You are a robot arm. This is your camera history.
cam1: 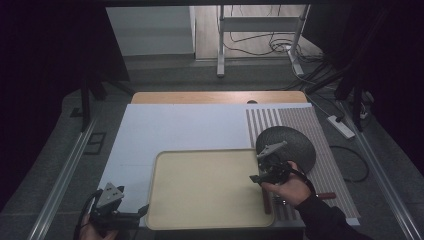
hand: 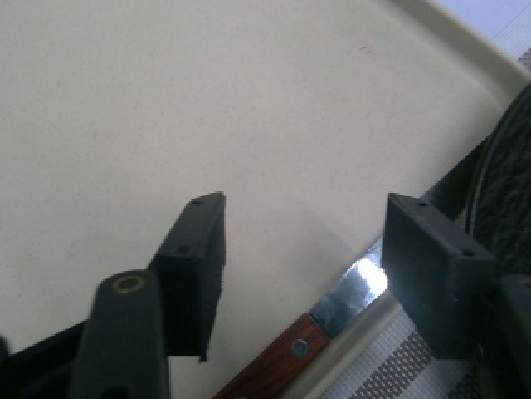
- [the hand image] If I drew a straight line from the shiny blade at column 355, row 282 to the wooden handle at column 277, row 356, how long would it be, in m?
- About 0.038 metres.
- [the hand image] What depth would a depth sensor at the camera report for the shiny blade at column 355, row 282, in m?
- About 0.129 metres.
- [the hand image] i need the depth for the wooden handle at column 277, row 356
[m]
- About 0.121 metres.
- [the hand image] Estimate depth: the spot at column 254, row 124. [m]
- About 0.155 metres.
